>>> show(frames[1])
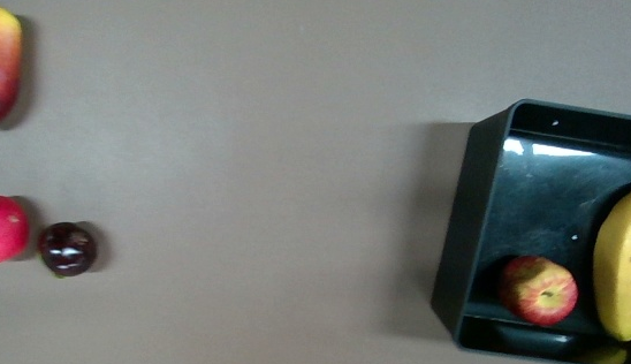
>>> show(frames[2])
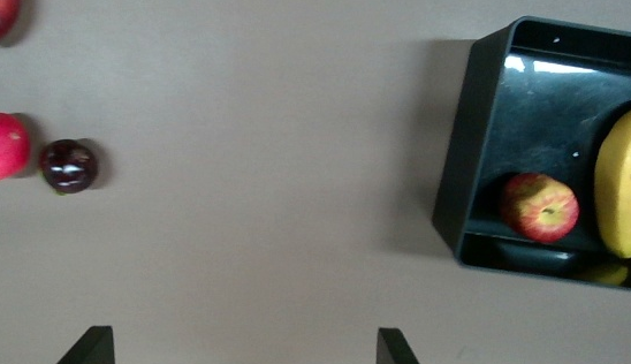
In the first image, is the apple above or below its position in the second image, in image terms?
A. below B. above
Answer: A
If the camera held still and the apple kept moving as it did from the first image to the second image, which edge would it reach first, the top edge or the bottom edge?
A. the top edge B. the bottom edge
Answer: A
